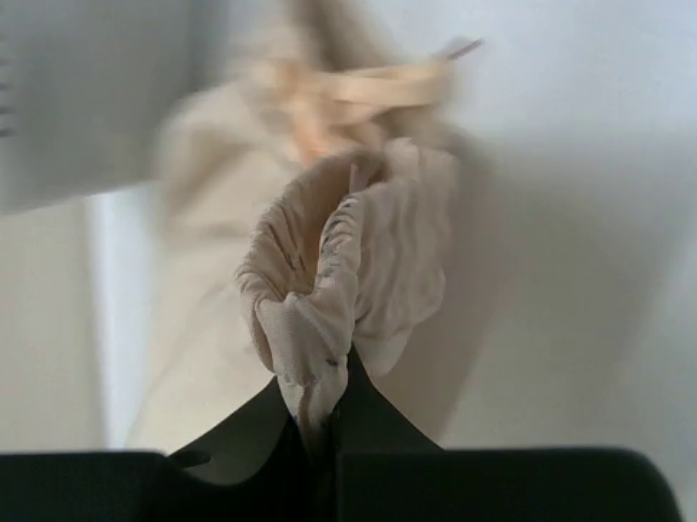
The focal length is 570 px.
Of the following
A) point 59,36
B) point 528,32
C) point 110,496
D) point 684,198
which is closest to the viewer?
point 110,496

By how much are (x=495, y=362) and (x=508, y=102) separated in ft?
0.345

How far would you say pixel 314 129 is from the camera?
0.799 feet

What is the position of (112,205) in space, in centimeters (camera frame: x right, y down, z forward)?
(-23.7, -5.6, 56.5)

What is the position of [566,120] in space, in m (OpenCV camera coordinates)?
(0.074, -0.048, 0.193)

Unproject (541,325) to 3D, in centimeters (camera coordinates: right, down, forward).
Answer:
(7.5, 2.5, 21.7)

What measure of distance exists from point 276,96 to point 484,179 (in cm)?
10.1

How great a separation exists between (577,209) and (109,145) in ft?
0.882

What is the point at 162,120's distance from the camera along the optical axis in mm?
355

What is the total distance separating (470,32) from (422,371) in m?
0.148

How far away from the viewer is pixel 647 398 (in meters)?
0.191

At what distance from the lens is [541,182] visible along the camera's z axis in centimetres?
20.5

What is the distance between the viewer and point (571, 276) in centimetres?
20.3

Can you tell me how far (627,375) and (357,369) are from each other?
0.124 m

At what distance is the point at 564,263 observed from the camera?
0.671ft

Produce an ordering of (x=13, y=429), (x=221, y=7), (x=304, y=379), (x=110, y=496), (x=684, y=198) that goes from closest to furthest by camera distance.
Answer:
(x=110, y=496), (x=304, y=379), (x=684, y=198), (x=221, y=7), (x=13, y=429)

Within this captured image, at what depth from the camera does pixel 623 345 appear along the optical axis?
0.194 m

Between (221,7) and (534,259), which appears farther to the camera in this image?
(221,7)

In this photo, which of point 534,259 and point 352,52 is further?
point 352,52

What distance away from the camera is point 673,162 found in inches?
6.71

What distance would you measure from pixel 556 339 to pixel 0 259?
0.605 m

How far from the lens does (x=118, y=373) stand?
0.680m
